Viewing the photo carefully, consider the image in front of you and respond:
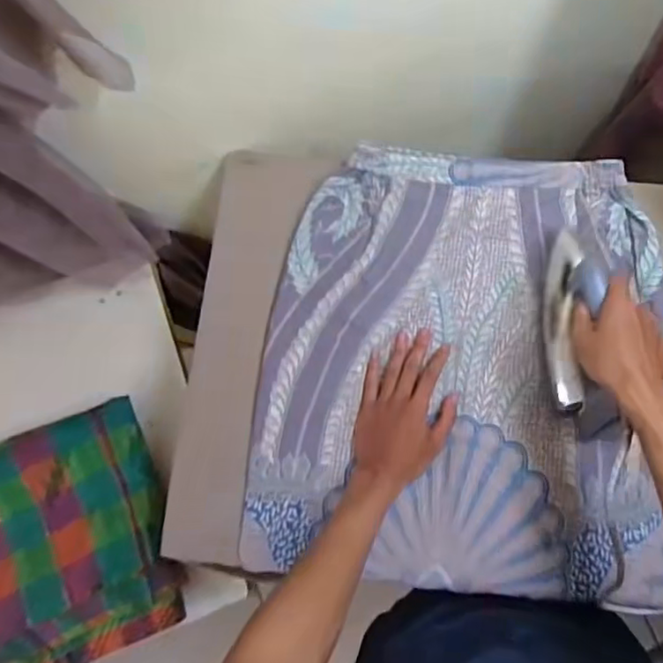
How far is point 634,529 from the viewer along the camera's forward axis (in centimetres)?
58.2

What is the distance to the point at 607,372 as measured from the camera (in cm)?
48.2

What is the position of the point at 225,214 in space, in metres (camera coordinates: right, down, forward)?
(-0.115, -0.139, 0.748)

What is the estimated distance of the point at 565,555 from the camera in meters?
0.594

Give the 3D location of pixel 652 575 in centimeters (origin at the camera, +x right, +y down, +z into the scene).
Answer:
(32.6, 24.6, 56.4)

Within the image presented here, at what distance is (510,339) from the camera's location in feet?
2.133

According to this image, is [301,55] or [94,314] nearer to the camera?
[301,55]

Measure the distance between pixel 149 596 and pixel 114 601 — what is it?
0.037 meters

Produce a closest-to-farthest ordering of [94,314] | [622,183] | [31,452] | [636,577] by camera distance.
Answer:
[636,577] → [622,183] → [31,452] → [94,314]

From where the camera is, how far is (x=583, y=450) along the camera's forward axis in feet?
2.011

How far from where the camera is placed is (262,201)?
2.461ft

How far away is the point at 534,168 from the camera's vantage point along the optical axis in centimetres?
67.4

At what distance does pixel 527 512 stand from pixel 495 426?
0.095 metres

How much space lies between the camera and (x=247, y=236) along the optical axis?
2.434 ft

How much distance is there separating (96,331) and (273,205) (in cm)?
35.2

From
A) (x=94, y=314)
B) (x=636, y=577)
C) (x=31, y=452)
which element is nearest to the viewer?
(x=636, y=577)

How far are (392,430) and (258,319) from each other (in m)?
0.218

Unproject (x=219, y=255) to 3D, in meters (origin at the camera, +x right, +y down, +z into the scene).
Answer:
(-0.121, -0.091, 0.748)

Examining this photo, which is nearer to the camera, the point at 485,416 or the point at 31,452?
the point at 485,416

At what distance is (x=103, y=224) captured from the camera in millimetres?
787

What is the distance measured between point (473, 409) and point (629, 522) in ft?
0.655

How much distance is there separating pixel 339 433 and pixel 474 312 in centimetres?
20.0
